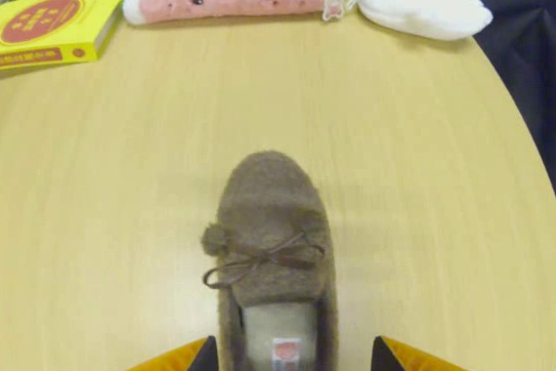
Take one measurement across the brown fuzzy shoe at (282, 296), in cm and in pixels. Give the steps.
True size ~ 8.0 cm
Opposite edges: (218, 300), (336, 294)
Size in the image = sqrt((336 - 218)**2 + (300 - 294)**2) = 118 px
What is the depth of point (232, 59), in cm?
36.4
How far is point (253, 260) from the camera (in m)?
0.21
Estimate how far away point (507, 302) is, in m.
0.29
